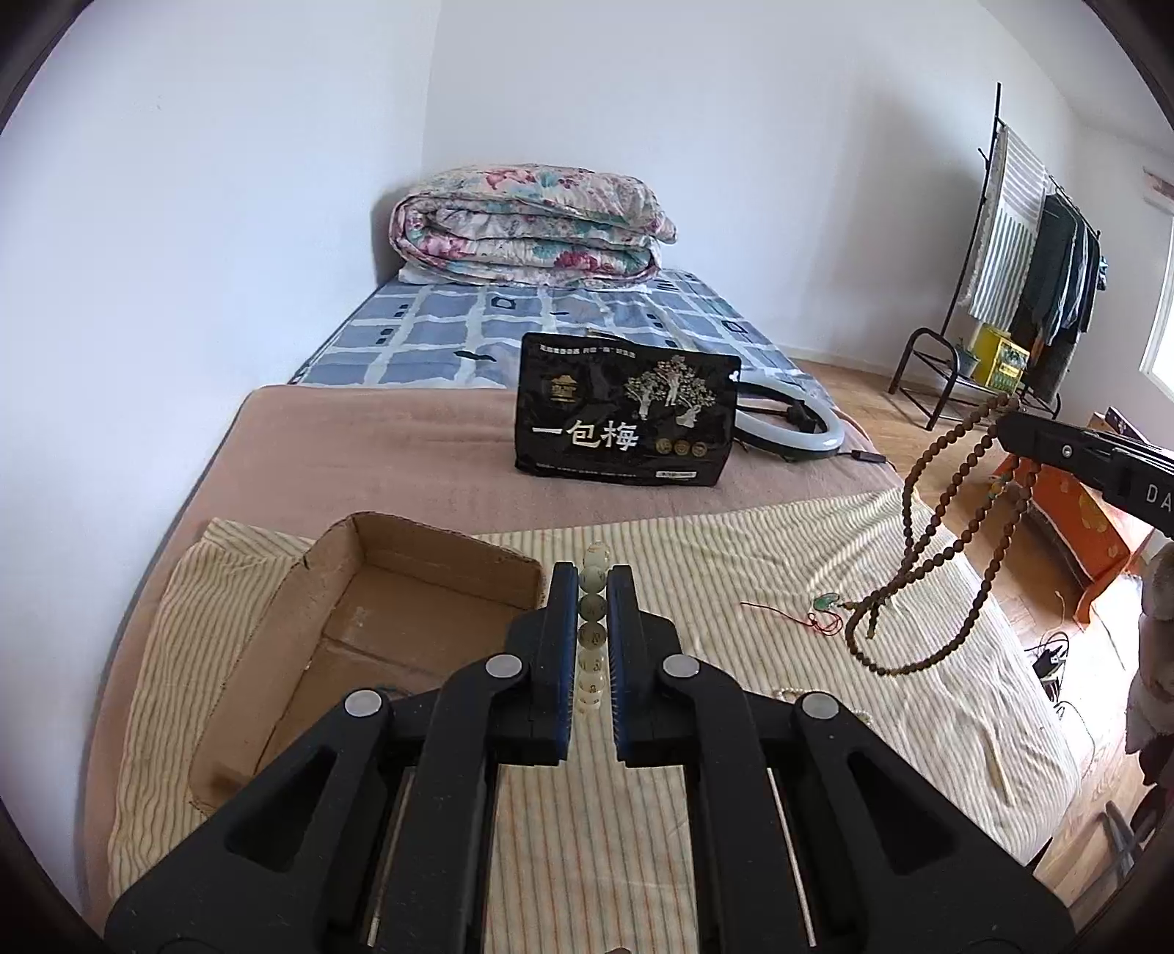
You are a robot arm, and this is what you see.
[INFO] breadth of the black bag: 6.0 inches
[INFO] the black bag end-to-end length: 9.3 inches
[INFO] depth of the striped cloth: 16.6 inches
[INFO] deeper of the green pendant and the open cardboard box: The green pendant
[INFO] the black bag distance from lens: 18.7 inches
